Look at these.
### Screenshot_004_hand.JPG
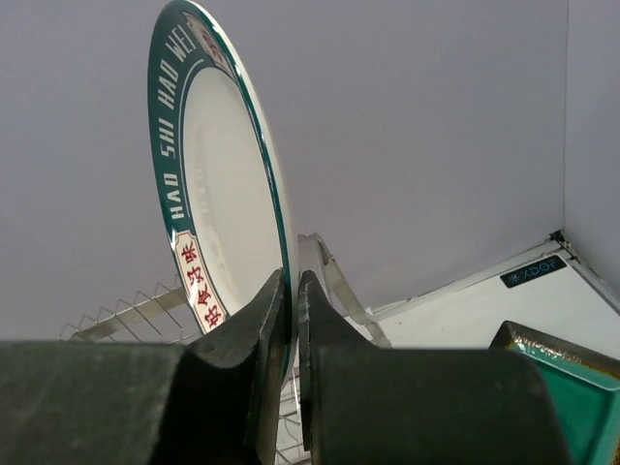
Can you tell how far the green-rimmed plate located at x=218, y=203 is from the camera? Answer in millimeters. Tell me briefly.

251 millimeters or so.

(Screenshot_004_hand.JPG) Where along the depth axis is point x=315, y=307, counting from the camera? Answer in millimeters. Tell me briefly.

About 104 millimeters.

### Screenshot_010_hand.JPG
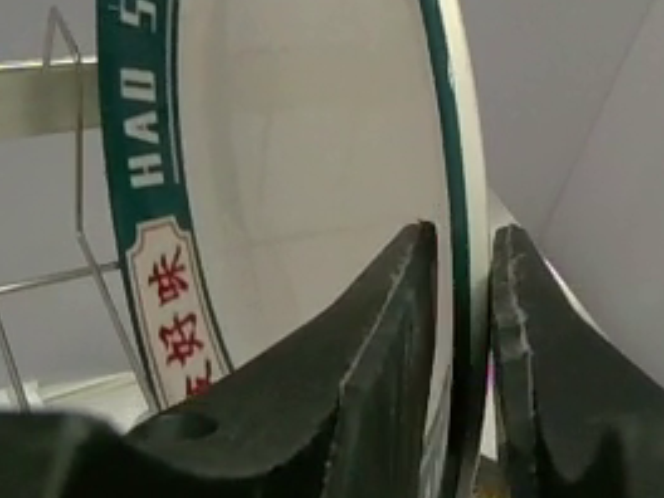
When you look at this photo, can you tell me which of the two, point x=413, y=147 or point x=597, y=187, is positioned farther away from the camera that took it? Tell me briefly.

It would be point x=597, y=187.

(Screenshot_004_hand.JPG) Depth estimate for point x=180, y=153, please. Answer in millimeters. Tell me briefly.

It's 258 millimeters away.

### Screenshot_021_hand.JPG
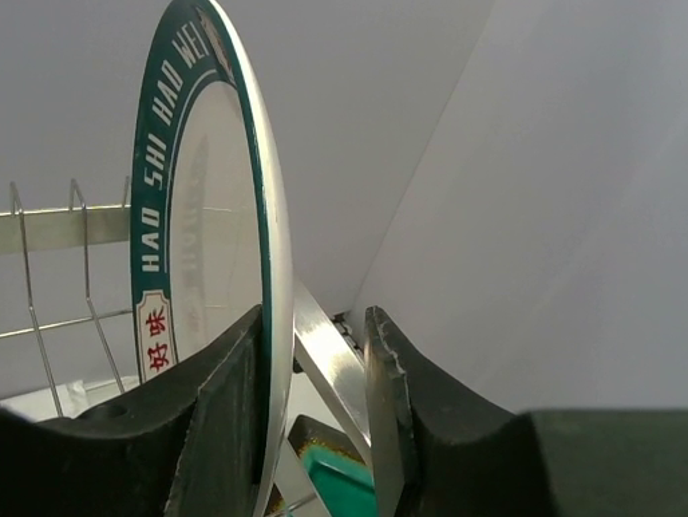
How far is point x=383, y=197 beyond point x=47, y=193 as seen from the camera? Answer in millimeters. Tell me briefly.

It's 277 millimeters farther away.

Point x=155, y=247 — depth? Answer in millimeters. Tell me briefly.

262 millimeters, roughly.

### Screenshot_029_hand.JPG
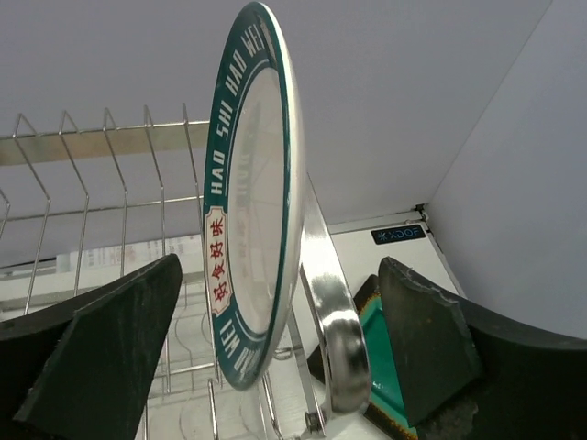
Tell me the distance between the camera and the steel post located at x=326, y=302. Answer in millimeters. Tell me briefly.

Approximately 163 millimeters.

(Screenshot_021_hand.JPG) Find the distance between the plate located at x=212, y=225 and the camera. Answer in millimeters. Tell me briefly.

The plate located at x=212, y=225 sits about 223 millimeters away.

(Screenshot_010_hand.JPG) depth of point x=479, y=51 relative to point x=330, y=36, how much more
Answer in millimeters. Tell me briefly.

The gap is 431 millimeters.

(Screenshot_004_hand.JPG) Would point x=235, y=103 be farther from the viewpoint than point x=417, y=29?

No.

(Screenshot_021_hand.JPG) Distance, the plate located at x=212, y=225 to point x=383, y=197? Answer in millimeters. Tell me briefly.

My estimate is 511 millimeters.

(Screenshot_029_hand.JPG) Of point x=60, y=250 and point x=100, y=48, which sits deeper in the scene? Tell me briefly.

Point x=60, y=250, it's more distant.

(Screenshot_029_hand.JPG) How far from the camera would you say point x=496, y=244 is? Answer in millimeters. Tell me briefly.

600 millimeters.

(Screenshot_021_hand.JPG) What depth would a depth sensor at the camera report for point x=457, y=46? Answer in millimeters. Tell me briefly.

Approximately 602 millimeters.

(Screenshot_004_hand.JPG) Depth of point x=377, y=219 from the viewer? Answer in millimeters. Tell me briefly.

It's roughly 659 millimeters from the lens.

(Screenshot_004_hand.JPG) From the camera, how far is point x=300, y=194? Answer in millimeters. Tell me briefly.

Depth: 601 millimeters.

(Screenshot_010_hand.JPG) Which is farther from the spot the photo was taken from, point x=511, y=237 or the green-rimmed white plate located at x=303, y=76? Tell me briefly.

Probably the green-rimmed white plate located at x=303, y=76.

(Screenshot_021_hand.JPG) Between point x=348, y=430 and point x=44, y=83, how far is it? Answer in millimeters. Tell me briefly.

It's about 349 millimeters.

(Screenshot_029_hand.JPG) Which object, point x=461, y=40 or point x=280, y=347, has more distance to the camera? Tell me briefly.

point x=280, y=347

